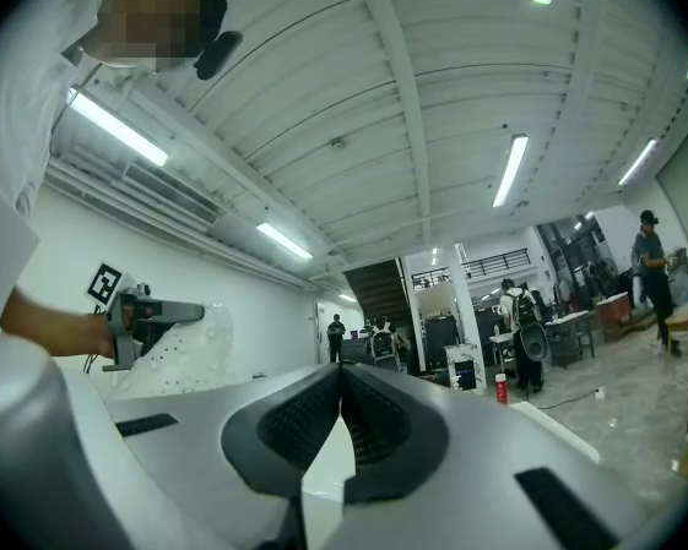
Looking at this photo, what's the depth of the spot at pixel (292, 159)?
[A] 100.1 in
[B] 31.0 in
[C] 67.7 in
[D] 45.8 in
[C]
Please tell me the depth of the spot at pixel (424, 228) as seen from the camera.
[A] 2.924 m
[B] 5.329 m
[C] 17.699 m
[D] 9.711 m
[A]
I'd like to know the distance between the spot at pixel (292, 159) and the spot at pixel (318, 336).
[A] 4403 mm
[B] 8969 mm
[A]
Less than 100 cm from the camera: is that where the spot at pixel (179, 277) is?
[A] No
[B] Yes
[A]
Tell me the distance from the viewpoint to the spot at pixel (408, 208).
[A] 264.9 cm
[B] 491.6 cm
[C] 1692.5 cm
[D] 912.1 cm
[A]
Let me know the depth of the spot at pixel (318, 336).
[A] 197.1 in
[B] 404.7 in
[A]
